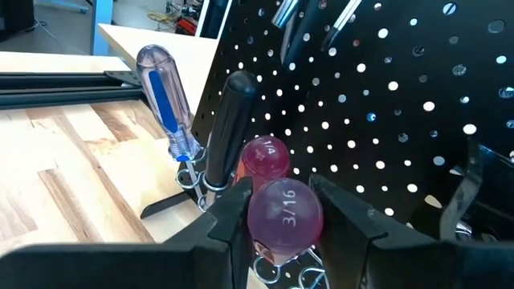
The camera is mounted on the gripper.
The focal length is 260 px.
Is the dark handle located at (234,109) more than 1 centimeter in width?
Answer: Yes.
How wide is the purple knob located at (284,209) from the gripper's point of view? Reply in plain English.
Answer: Probably around 2.4 centimeters.
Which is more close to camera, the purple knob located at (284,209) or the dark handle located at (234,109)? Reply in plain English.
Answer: The purple knob, I think.
